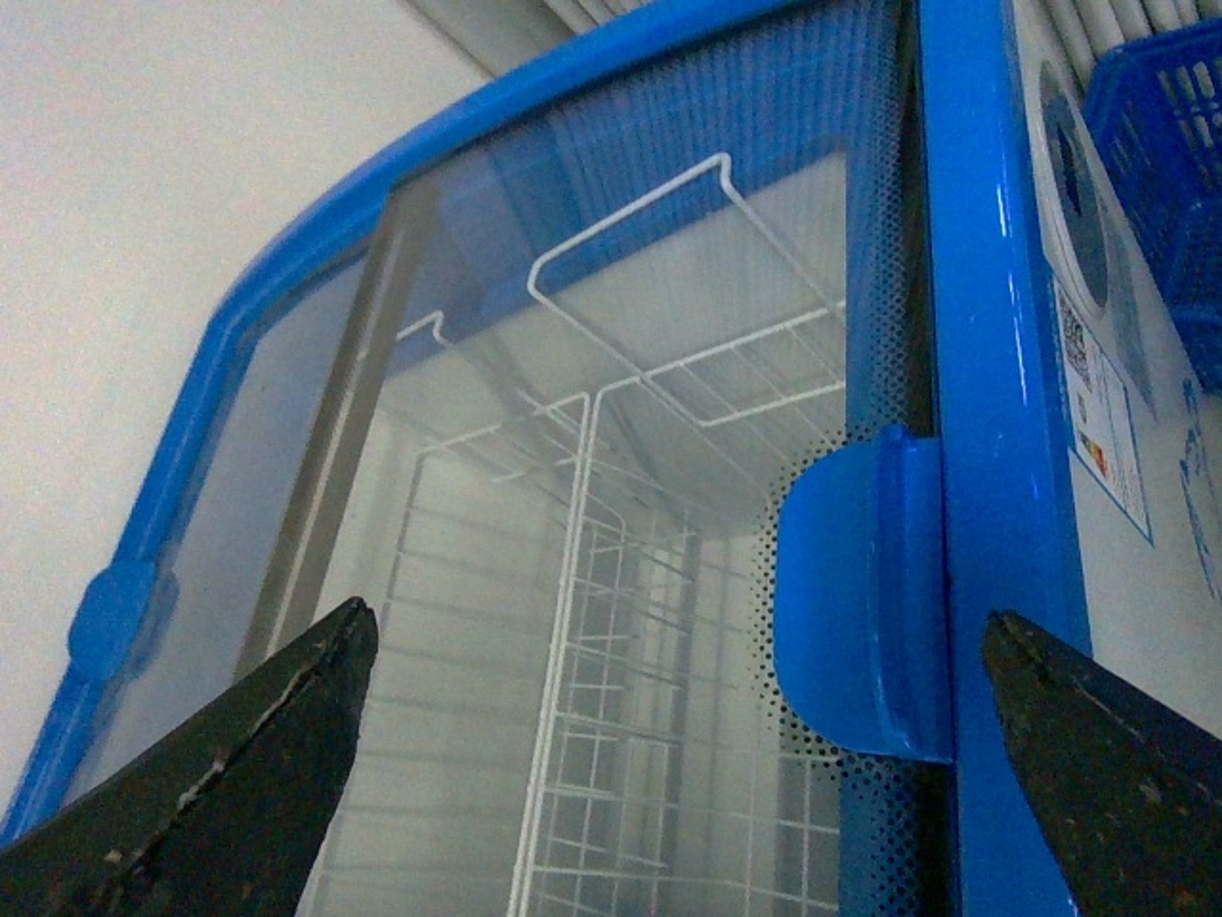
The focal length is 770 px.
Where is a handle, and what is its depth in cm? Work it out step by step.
Pixel: (860, 595)
Edges: (855, 443), (865, 752)
Size in the image = √((865 − 855)² + (752 − 443)²) = 309 px
Actual size ≈ 7.7 cm
Distance from the camera = focal length × actual size / size in the image = 770 × 7.7 / 309 = 19.2 cm
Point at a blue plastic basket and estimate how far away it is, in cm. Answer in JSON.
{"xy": [1165, 115], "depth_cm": 80.4}
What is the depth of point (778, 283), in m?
0.388
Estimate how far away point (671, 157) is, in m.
0.346
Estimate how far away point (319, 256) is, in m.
0.498
